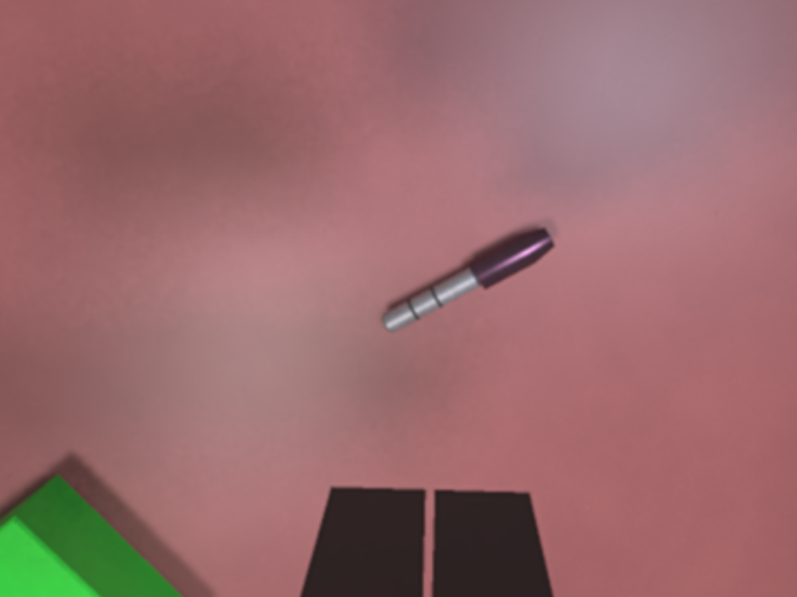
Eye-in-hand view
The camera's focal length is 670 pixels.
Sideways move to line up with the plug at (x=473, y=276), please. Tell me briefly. 0.4 inches to the right or so.
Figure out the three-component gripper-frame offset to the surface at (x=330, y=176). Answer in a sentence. 1.2 inches to the left, 1.5 inches up and 4.5 inches forward to get there.
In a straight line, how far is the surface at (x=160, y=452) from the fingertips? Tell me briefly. Around 5.8 inches, I'd say.
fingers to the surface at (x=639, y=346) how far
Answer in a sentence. I estimate 5.1 inches.
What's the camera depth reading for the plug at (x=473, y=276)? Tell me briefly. Approximately 7.4 inches.
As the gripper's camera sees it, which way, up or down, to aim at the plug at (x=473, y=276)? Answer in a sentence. Go up to aim at the plug at (x=473, y=276).
